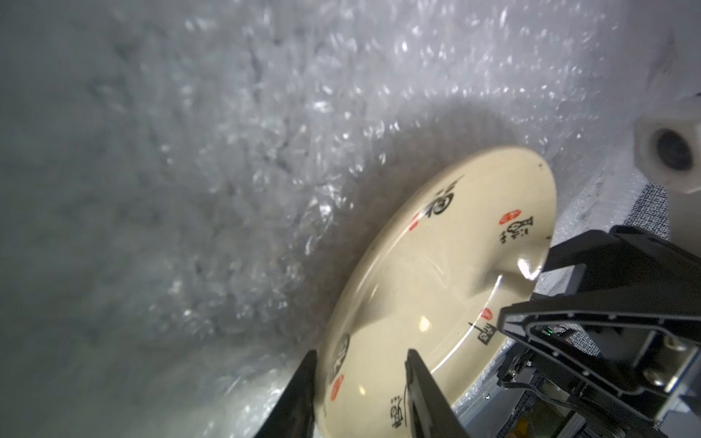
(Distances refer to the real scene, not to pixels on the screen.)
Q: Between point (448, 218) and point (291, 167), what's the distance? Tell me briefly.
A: Going straight from point (448, 218) to point (291, 167) covers 69 mm.
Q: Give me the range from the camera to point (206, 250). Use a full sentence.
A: Relative to the camera, point (206, 250) sits at a depth of 63 mm.
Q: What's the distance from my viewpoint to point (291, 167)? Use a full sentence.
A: The distance from the camera to point (291, 167) comes out to 67 mm.
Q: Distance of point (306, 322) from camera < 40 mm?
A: no
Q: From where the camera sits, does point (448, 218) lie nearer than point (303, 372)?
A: no
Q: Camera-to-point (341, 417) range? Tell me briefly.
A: Judging by eye, point (341, 417) is 101 mm from the camera.
